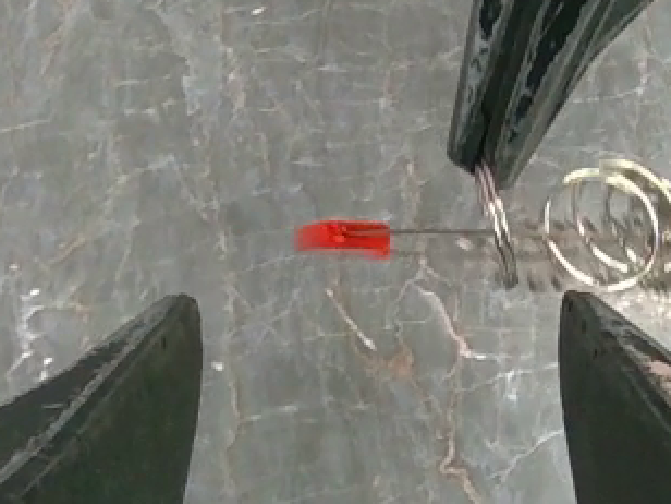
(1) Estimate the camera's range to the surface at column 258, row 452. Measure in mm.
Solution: 395
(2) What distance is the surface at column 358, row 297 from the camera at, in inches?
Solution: 16.1
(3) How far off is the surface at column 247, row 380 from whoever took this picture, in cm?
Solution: 40.3
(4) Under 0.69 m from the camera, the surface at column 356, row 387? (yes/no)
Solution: Yes
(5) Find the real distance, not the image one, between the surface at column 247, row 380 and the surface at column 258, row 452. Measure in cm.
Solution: 3.0
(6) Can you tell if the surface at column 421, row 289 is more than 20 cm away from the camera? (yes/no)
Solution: Yes
